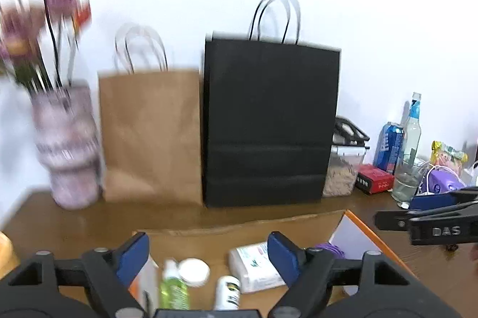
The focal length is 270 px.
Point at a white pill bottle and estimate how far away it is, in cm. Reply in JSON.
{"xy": [227, 292], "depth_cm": 29.6}
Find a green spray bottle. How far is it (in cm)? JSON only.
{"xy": [172, 288], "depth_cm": 30.1}
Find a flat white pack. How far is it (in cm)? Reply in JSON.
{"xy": [251, 266], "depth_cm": 31.9}
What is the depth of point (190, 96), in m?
0.48
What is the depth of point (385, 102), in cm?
59.5
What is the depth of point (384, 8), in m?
0.48
